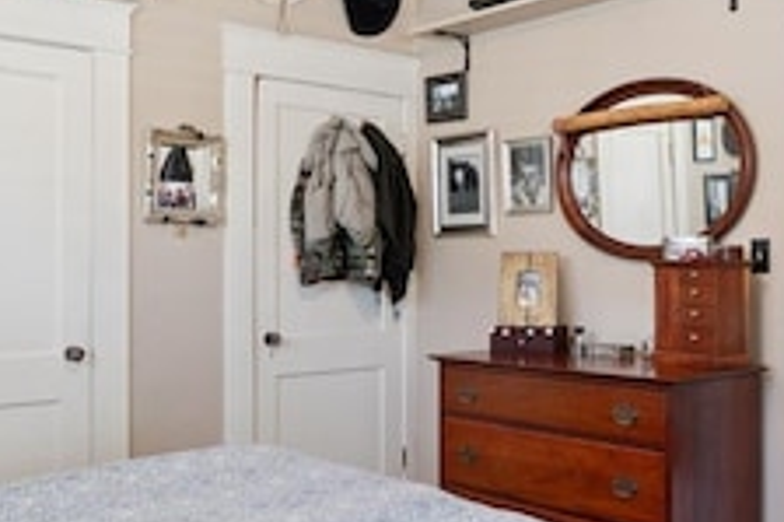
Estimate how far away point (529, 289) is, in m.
3.588
